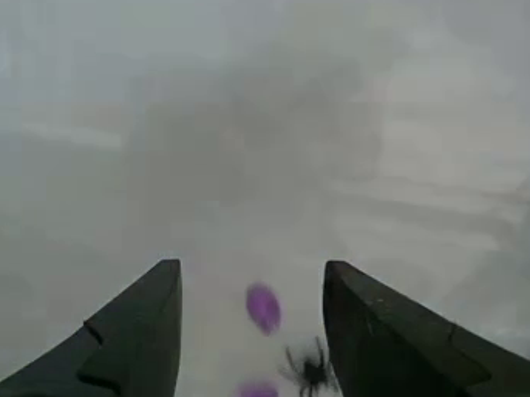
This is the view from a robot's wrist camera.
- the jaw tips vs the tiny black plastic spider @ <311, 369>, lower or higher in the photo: Higher.
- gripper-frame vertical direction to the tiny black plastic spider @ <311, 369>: Down.
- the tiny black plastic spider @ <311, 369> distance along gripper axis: 11 cm.
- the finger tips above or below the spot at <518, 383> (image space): Above.
